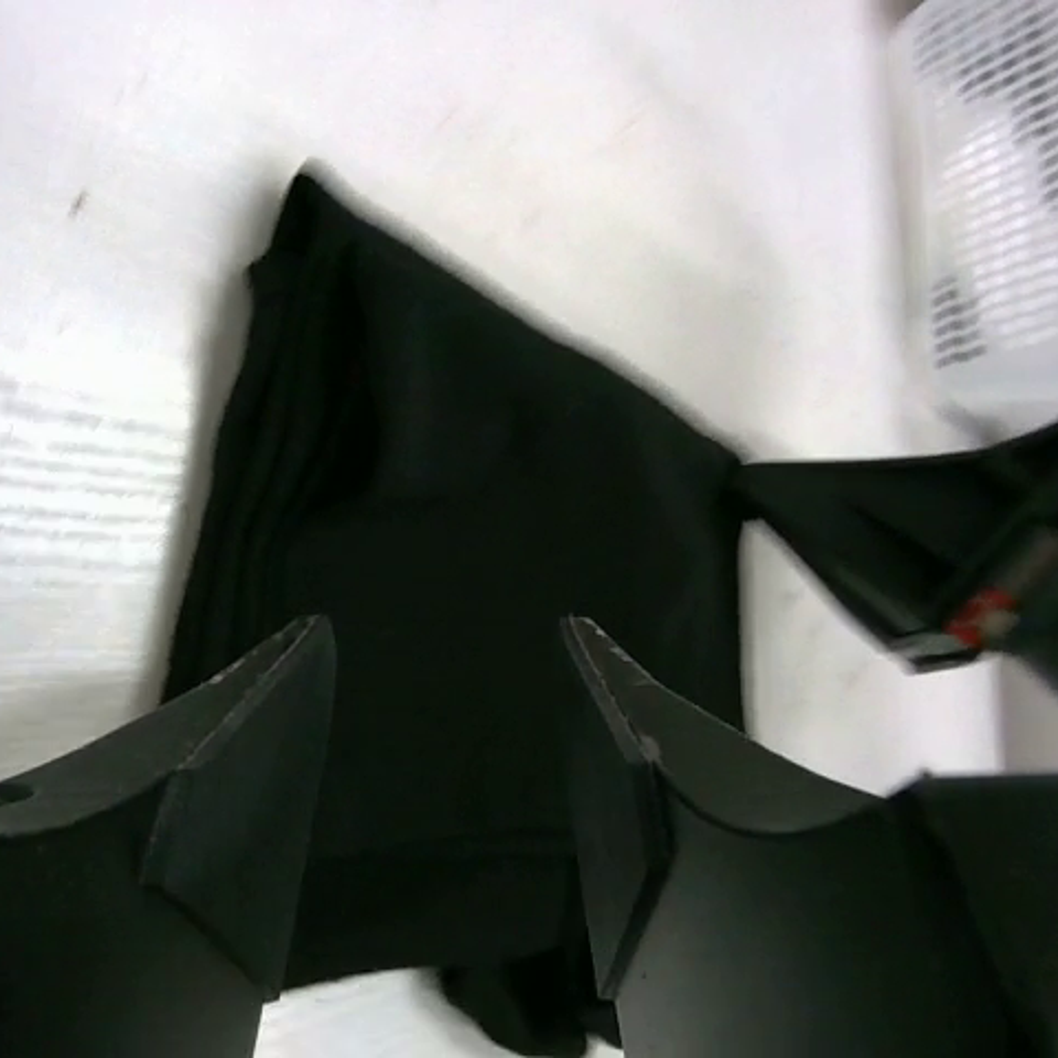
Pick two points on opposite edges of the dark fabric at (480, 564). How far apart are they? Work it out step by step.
Physical size ≈ 16.0 cm
Opposite edges: (397, 965), (530, 326)
Apparent size = √((530 - 397)² + (965 - 326)²) = 653 px
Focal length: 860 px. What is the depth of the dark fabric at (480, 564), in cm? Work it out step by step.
Distance from the camera = focal length · physical size / apparent size = 860 · 16.0 / 653 = 21.1 cm
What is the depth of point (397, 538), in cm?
20.8
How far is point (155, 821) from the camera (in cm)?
7.1
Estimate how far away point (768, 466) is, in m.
0.30
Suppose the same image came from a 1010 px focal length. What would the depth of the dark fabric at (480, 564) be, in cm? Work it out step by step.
Distance from the camera = focal length · physical size / apparent size = 1010 · 16.0 / 653 = 24.7 cm
